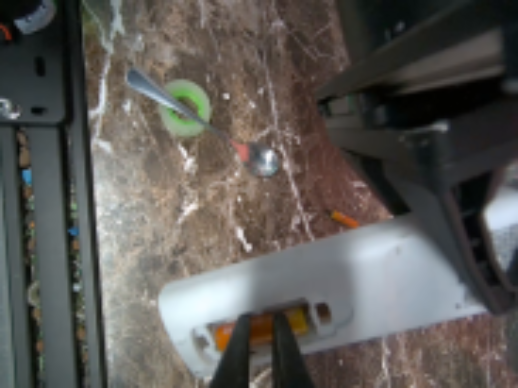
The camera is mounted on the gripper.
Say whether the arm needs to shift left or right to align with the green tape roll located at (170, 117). left
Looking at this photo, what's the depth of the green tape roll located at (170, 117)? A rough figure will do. around 0.21 m
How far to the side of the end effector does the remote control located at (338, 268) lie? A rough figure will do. right by 0.03 m
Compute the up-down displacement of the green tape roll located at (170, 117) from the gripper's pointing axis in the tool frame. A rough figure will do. up by 0.06 m
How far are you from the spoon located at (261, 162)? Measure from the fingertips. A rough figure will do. around 0.16 m
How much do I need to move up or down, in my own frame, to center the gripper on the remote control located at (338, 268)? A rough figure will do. up by 0.03 m
